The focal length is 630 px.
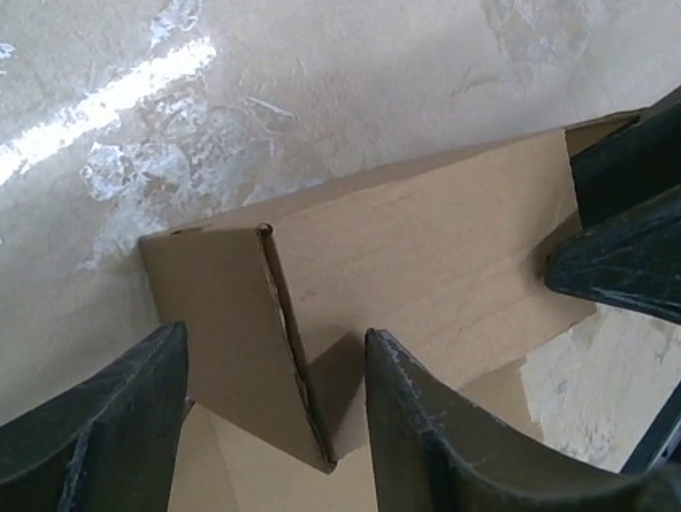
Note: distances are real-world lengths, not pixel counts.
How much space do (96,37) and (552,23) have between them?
0.244 m

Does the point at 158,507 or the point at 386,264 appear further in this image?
the point at 386,264

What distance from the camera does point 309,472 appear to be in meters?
0.258

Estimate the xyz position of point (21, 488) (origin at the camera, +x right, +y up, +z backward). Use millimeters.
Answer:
(-31, -23, -60)

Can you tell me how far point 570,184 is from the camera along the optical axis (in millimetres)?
193

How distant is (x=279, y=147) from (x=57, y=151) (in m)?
0.085

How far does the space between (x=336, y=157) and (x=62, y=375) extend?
137 millimetres

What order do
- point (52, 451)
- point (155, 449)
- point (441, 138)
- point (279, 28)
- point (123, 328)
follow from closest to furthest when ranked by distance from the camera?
point (52, 451) → point (155, 449) → point (123, 328) → point (279, 28) → point (441, 138)

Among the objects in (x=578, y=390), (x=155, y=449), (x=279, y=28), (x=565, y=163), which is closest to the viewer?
(x=155, y=449)

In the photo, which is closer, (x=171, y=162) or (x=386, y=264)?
(x=386, y=264)

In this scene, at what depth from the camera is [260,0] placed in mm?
248

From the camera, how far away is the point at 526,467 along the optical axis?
0.072m

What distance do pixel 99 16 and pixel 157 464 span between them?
16.6 centimetres

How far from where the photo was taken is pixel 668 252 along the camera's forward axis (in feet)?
0.552

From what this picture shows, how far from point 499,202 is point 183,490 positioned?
15.2 centimetres

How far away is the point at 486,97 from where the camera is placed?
0.315 metres

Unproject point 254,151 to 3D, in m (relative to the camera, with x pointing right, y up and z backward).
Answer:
(-0.034, 0.042, -0.246)

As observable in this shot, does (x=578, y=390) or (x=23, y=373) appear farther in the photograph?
(x=578, y=390)

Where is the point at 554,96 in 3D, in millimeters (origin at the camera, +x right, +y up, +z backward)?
(115, 87, -342)

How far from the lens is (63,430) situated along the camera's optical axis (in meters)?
0.083

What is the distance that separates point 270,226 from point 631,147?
0.132 m

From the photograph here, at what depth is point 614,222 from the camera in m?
0.172

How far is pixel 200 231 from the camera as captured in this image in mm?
168
